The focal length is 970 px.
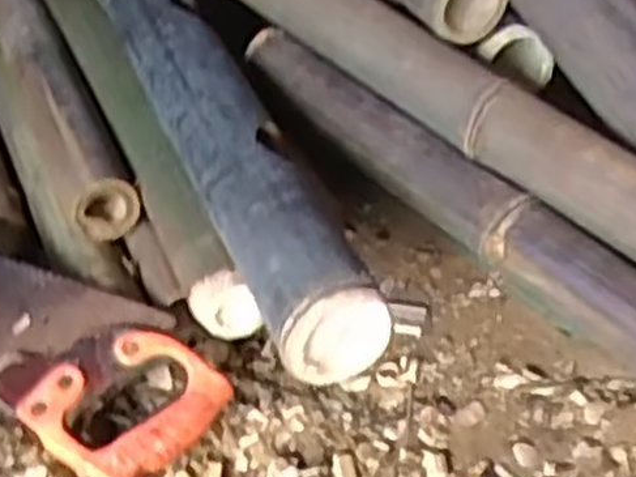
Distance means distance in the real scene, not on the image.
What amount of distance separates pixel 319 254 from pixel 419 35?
254mm

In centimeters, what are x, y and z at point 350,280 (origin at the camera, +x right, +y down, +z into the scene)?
(2.0, 2.6, 59.3)

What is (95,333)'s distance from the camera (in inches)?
27.99

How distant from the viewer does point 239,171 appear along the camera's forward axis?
678 millimetres

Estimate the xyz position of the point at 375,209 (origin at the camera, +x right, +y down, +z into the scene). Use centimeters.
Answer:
(5.3, -2.6, 89.5)

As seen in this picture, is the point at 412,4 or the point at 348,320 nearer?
the point at 348,320

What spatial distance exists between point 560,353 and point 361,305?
23.5 cm

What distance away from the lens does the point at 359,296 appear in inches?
23.15

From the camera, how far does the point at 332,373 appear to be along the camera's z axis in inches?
24.16

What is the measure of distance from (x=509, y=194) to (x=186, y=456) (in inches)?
12.08

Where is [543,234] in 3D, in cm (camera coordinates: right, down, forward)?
(16.5, -0.2, 70.8)

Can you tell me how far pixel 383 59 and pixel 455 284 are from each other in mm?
196

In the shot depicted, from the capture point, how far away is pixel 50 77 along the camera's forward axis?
2.898 ft

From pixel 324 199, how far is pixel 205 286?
230 millimetres

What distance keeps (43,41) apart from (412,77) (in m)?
0.373

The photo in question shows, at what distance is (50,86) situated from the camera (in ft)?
2.867

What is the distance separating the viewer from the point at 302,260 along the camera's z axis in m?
0.612

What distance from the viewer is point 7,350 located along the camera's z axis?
27.45 inches

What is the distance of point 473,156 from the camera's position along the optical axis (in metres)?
0.753
